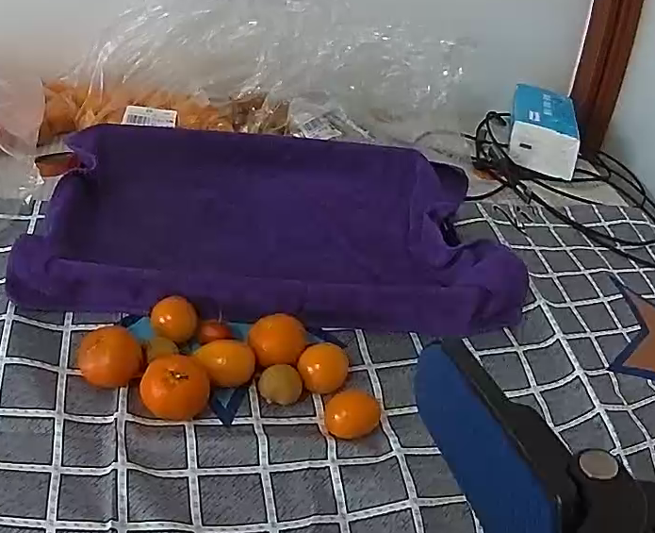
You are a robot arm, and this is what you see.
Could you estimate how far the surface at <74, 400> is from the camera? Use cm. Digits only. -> 33.7
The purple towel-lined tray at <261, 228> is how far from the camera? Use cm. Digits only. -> 49.7
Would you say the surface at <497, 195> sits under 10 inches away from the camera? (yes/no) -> no
